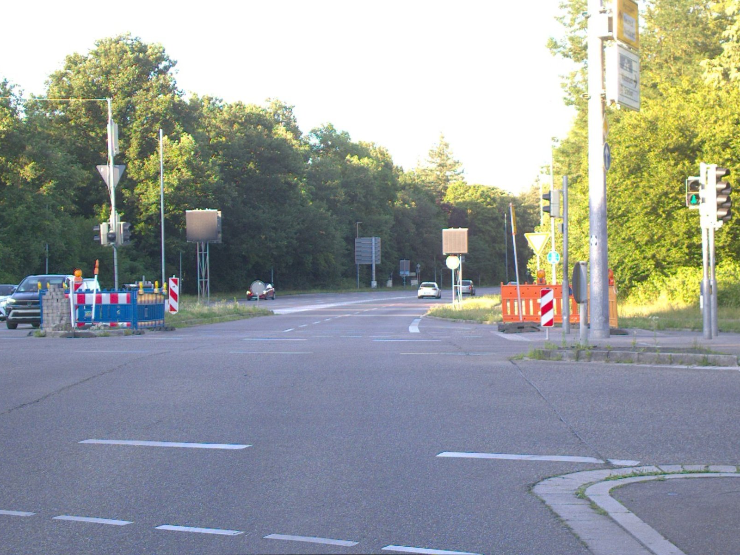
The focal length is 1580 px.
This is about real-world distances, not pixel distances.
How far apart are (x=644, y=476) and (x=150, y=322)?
1109 inches

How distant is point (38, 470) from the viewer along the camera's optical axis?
1149cm

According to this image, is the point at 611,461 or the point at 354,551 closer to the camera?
the point at 354,551

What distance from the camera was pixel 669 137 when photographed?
59.4m

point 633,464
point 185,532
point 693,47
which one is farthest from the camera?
point 693,47

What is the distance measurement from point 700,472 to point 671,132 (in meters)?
50.6

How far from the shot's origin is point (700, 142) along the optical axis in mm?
60088

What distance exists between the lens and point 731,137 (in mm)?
59283

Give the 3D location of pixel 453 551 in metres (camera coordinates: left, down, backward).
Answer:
(-0.44, 1.42, -8.27)

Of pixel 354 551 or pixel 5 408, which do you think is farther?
pixel 5 408

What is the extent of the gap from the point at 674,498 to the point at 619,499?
1.26 ft

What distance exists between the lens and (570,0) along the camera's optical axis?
7998 centimetres

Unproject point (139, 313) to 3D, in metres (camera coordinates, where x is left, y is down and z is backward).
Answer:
(6.16, 0.95, -42.21)

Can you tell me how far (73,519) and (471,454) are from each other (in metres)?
3.90

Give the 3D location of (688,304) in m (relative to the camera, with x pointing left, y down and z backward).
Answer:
(-10.47, 0.87, -52.25)

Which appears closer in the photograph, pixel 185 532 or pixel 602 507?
pixel 185 532

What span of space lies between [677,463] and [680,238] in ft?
155

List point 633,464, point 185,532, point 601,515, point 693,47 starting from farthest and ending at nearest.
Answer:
point 693,47 > point 633,464 > point 601,515 > point 185,532

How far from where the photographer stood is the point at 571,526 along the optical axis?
902 cm

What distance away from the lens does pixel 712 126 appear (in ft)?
197

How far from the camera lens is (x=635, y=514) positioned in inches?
372

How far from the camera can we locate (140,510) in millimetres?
9543

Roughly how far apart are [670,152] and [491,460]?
160 ft
